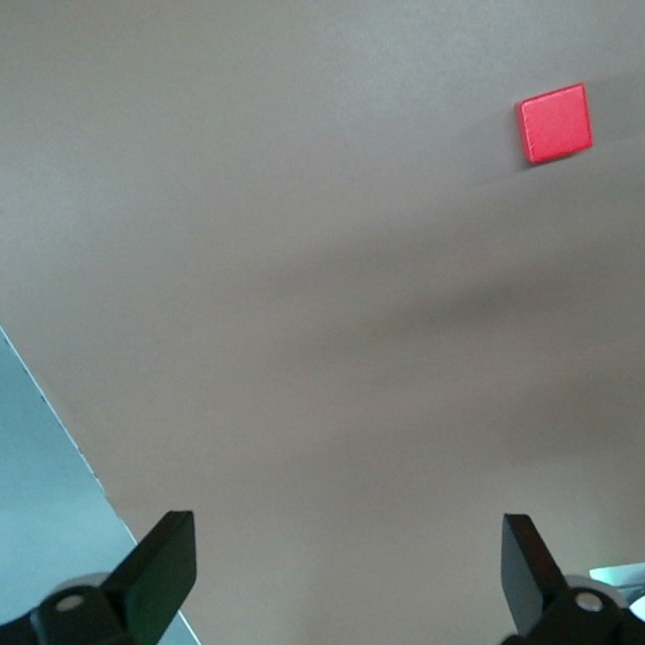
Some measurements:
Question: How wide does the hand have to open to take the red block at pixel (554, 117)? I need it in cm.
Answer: 5.2 centimetres

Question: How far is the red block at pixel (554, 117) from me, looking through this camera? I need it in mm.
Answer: 404 millimetres

